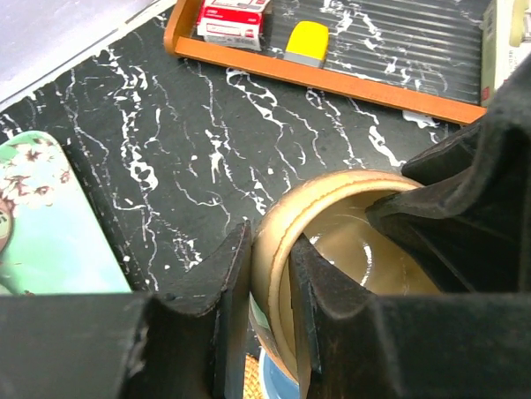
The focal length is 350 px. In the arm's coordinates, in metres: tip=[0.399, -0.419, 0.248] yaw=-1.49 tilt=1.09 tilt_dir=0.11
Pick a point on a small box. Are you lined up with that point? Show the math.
Small box: at (230, 18)
Spot straight below the gripper: (271, 233)
Error right in the image ~ -0.062 m
Error up in the image ~ 0.255 m
Image right, in the arm's axes = (cos(yaw), sin(yaw)) = (cos(-1.49), sin(-1.49)) = (0.081, -0.997)
Image up, in the arm's axes = (-sin(yaw), cos(yaw)) = (0.997, 0.081)
Move = error right * image right + error up * image up = -0.062 * (0.081, -0.997) + 0.255 * (0.997, 0.081) = (0.249, 0.082) m
New position = tip + move = (0.399, -0.419) + (0.249, 0.082) = (0.648, -0.337) m
Length of the move = sqrt(0.249**2 + 0.082**2) = 0.262 m
Lined up (within 0.02 m)? 0.262 >= 0.02, so no
